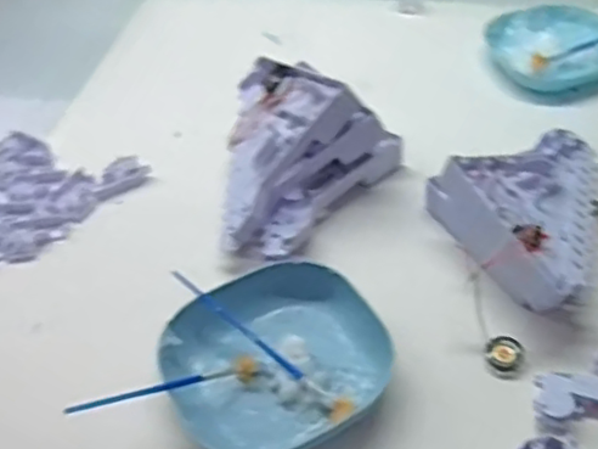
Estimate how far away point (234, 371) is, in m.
0.470
